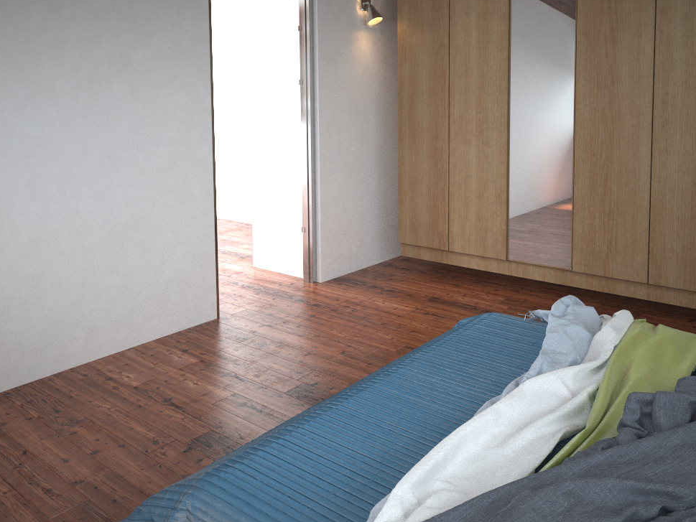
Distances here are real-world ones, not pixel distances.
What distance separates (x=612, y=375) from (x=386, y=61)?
3308 millimetres

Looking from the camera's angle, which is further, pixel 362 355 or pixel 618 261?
pixel 618 261

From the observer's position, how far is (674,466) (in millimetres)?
1584

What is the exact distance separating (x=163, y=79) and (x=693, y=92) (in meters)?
2.90

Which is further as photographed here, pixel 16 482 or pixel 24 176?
pixel 24 176

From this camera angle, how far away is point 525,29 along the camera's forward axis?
12.6 ft

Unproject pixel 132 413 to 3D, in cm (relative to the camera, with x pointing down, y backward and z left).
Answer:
(63, -278, 91)

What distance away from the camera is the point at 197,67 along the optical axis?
3.45 m

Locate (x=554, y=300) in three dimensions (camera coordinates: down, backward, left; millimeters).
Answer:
(246, -4182, -1339)

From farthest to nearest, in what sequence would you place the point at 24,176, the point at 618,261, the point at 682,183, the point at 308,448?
the point at 618,261 → the point at 682,183 → the point at 24,176 → the point at 308,448

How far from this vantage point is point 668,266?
12.0ft

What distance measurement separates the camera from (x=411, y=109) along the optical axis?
4.49 m

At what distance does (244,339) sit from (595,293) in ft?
7.74

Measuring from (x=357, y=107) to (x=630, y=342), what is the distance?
2.79m

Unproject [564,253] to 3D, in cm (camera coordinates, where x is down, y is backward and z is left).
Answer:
(-6, -402, -137)

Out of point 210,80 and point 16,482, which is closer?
point 16,482

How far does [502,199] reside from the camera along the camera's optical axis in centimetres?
420

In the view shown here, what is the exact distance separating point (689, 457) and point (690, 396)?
0.66 feet

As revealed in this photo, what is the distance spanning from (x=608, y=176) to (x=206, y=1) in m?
2.59

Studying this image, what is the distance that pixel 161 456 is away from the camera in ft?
8.11

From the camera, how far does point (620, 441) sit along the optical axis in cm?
168

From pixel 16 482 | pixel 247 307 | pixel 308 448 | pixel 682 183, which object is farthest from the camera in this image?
pixel 247 307

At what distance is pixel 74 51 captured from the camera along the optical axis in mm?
2897
